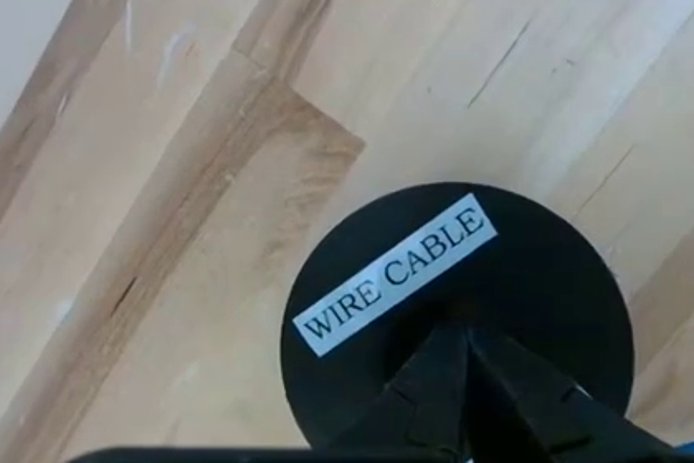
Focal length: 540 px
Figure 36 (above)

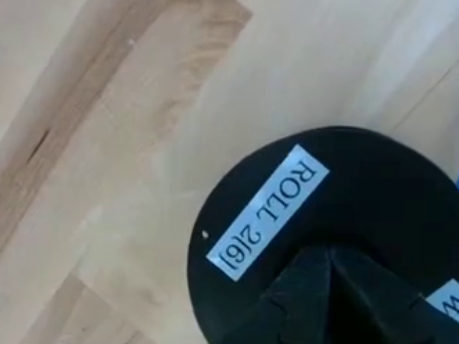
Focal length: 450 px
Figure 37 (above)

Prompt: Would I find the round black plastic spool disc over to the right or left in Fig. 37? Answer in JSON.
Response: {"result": "right"}

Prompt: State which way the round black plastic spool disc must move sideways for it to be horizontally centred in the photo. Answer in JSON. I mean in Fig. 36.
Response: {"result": "left"}

